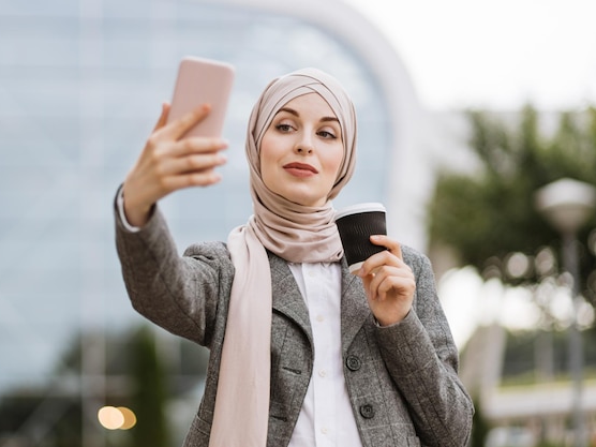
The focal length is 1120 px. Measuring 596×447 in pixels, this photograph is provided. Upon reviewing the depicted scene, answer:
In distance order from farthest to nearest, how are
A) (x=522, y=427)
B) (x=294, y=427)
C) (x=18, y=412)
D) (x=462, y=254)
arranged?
(x=522, y=427) → (x=18, y=412) → (x=462, y=254) → (x=294, y=427)

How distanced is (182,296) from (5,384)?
722 inches

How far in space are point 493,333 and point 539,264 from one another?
17.0ft

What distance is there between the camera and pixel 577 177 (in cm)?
1399

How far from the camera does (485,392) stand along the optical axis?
20.2 meters

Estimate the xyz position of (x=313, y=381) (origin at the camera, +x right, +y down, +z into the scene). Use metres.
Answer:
(0.03, 0.32, 2.27)

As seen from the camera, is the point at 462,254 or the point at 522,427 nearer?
the point at 462,254

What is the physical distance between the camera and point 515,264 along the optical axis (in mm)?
15121

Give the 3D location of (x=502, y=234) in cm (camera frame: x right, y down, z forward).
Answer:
(269, 14, 1473)

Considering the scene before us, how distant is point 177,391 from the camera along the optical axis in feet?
65.4

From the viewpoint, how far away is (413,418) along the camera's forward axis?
233 cm

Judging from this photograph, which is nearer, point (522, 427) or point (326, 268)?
point (326, 268)

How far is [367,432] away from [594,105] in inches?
464

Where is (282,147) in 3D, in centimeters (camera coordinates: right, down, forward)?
(-3, -16, 238)

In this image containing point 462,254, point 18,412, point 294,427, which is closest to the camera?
point 294,427

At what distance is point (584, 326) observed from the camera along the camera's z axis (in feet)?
50.2

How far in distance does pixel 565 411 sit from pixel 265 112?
21.5 m

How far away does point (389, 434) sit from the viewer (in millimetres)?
2252

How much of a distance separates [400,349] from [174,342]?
18105 millimetres

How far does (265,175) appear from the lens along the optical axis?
7.87ft

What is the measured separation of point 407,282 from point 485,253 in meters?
13.1

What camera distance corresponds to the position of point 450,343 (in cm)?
243
